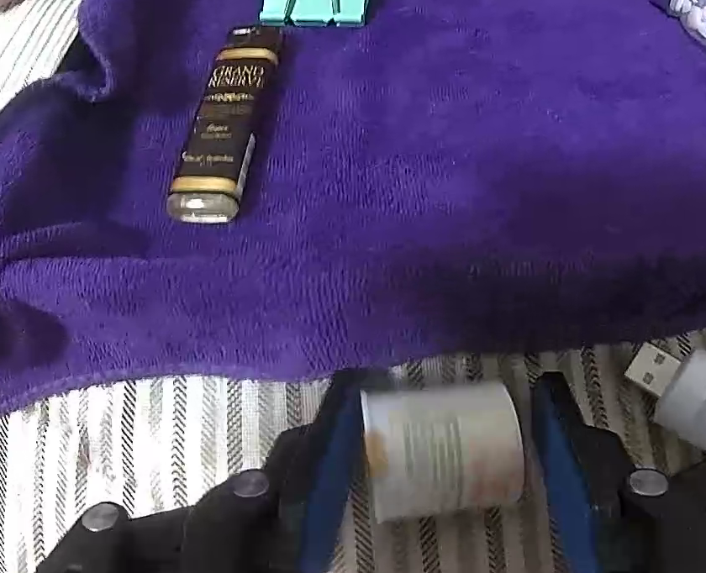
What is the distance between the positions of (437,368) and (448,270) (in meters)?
0.04

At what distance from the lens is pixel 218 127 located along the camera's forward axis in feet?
0.49

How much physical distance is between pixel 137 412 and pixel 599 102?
0.18m

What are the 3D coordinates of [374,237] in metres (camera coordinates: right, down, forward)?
(0.006, -0.013, 0.142)

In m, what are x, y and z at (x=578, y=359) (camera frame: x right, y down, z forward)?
(0.059, 0.020, 0.127)

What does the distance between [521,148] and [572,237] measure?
3.4cm

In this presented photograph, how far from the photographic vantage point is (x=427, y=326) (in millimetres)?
110

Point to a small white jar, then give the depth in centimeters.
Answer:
(445, 459), 10.2 centimeters

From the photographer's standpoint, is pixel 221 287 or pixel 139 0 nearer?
pixel 221 287

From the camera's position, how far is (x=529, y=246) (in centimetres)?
13.8

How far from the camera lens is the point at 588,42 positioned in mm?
173

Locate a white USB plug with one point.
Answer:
(695, 394)

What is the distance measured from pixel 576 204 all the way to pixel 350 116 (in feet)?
0.25

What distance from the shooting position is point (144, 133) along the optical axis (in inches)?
6.37

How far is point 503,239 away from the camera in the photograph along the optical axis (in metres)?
0.14

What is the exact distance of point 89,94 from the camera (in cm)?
13.6

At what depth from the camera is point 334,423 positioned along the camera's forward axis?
0.335ft

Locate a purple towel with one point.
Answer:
(455,140)

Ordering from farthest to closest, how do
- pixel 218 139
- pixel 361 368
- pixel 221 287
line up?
1. pixel 218 139
2. pixel 361 368
3. pixel 221 287

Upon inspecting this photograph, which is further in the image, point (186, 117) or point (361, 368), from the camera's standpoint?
point (186, 117)

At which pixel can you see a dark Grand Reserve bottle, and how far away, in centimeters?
(223, 126), 15.0 centimeters
